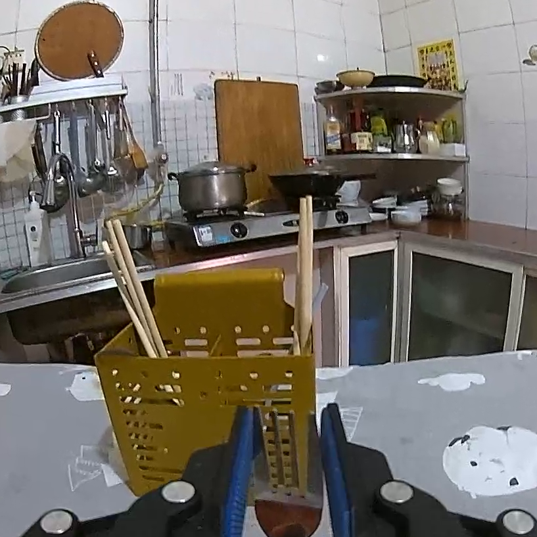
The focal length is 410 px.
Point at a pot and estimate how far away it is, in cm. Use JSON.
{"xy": [208, 188], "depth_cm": 131.9}
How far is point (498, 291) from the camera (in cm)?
123.1
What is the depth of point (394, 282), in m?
1.615
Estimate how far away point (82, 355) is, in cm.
144.0
